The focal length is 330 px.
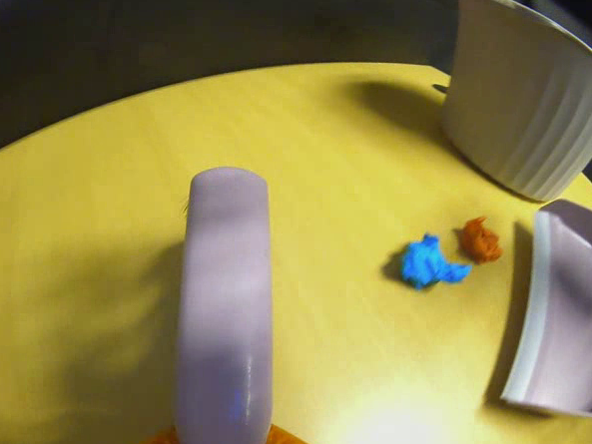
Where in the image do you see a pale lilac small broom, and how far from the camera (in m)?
(224, 314), 0.101 m

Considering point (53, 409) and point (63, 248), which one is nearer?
point (53, 409)

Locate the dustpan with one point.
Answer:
[588, 323]

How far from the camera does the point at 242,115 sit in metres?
0.307

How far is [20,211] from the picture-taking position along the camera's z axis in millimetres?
201

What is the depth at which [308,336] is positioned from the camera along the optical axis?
0.562 ft

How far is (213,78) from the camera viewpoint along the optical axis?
0.355 meters

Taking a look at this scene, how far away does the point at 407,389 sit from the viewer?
158 millimetres

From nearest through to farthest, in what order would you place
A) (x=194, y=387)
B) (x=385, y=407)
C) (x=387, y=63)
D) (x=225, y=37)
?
(x=194, y=387), (x=385, y=407), (x=225, y=37), (x=387, y=63)

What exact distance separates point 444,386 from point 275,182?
205mm

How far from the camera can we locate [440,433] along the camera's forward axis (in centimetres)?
14.2

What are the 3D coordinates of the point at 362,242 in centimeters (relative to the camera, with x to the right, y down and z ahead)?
(4.7, 1.5, 22.2)

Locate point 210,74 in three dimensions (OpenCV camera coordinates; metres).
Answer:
(-0.091, -0.212, 0.349)

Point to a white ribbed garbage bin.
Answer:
(524, 119)

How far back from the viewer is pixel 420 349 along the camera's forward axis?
176 millimetres

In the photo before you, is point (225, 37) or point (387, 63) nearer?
point (225, 37)

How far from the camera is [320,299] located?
0.188 meters

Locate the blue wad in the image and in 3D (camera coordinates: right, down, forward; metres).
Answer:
(426,261), at (0.091, 0.027, 0.206)

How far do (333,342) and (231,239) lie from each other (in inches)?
3.93

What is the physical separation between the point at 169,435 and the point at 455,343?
18.3 cm

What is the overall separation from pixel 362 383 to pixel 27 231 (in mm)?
275
